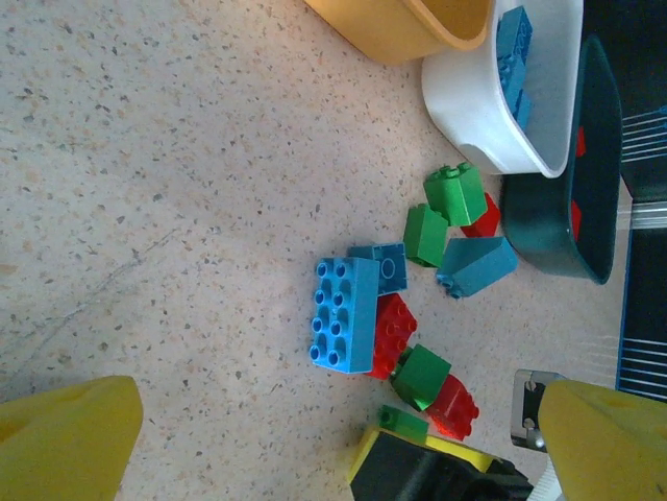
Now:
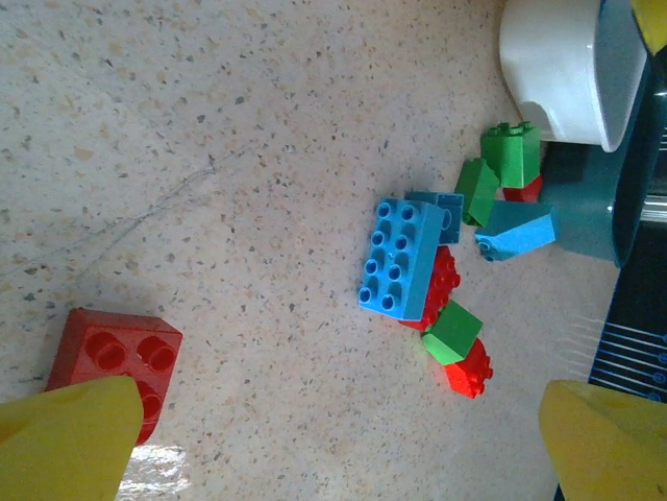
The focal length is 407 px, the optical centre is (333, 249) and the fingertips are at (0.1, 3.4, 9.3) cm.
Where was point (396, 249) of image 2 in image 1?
[335, 305]
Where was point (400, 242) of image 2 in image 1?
[338, 299]
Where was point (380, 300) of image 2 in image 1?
[328, 356]
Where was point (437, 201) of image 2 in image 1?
[374, 254]
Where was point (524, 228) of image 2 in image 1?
[481, 262]
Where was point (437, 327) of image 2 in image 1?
[403, 373]
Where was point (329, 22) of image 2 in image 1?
[240, 114]
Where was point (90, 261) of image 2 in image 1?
[22, 362]
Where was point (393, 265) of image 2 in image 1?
[334, 321]
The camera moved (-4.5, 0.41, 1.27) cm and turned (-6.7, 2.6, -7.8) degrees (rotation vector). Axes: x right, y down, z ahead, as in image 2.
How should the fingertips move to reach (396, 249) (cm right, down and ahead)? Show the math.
Same point in image 1: (335, 305)
Lens distortion: small
Without the rotation = (335, 305) rotated by (6.7, -2.6, 7.8) degrees = (312, 256)
Parallax in x = 312 - 396 = -84 px
Pixels from centre = 312 - 333 = -21 px
Depth = (focal length * move right - pixels from centre * move ahead) / parallax = (407 * (-4.5) - (-21) * 1.27) / (-84) = (-1831.5 - (-26.67)) / (-84) = -1804.83 / (-84) = 21.5 cm
Right of the camera = (x - centre x) * depth / focal length = (396 - 333) * 21.5 / 407 = 3.3 cm
Down from the camera = (y - centre y) * depth / focal length = (249 - 249) * 21.5 / 407 = 0.0 cm
From the fingertips = (right, down, depth) - fingertips = (3.3, 0.0, 21.5) - (0.1, 3.4, 9.3) = (3.2, -3.4, 12.2) cm
Between the fingers? no
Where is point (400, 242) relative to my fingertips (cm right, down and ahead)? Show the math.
Same point in image 1: (338, 299)
Lens distortion: small
Without the rotation = (338, 299) rotated by (6.7, -2.6, 7.8) degrees = (316, 250)
Parallax in x = 316 - 400 = -84 px
Pixels from centre = 316 - 333 = -17 px
Depth = (focal length * move right - pixels from centre * move ahead) / parallax = (407 * (-4.5) - (-17) * 1.27) / (-84) = (-1831.5 - (-21.59)) / (-84) = -1809.91 / (-84) = 21.5 cm
Right of the camera = (x - centre x) * depth / focal length = (400 - 333) * 21.5 / 407 = 3.5 cm
Down from the camera = (y - centre y) * depth / focal length = (242 - 249) * 21.5 / 407 = -0.4 cm
From the fingertips = (right, down, depth) - fingertips = (3.5, -0.4, 21.5) - (0.1, 3.4, 9.3) = (3.4, -3.8, 12.2) cm
Between the fingers? no
